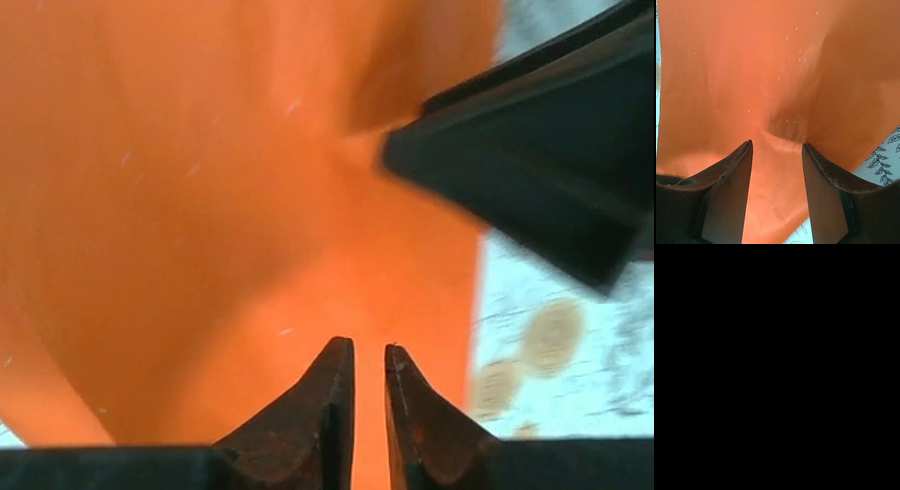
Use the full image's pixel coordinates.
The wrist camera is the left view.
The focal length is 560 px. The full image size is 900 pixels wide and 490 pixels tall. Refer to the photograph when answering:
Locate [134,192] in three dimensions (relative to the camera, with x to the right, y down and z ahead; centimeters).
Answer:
(-5.7, -1.5, 17.2)

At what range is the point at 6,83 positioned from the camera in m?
0.155

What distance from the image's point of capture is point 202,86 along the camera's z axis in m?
0.174

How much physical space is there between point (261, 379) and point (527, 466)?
17.4 cm

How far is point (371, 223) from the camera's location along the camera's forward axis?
0.657 feet

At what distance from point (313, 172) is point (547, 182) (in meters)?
0.077

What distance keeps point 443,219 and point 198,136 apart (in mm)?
91

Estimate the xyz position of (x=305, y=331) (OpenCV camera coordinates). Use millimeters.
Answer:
(-7, 31, 202)

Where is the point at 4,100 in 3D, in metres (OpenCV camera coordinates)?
(-0.085, -0.038, 0.155)

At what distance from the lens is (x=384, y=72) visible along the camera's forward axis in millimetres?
194

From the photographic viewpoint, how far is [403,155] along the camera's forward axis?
170mm

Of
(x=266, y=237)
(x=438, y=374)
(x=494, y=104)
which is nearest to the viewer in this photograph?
(x=494, y=104)

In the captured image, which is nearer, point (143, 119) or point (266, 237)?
point (143, 119)

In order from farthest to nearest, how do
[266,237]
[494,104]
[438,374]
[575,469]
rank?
[438,374], [266,237], [494,104], [575,469]

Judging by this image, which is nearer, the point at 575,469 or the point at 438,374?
the point at 575,469

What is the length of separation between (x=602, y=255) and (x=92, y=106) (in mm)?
146

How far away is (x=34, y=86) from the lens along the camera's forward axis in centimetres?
15.7

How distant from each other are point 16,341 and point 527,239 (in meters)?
0.151

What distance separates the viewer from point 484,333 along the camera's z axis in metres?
0.247

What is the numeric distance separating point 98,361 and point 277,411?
10.4 cm

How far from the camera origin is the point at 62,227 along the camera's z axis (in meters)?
0.166

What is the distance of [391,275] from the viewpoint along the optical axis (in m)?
0.206

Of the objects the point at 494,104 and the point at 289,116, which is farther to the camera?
the point at 289,116
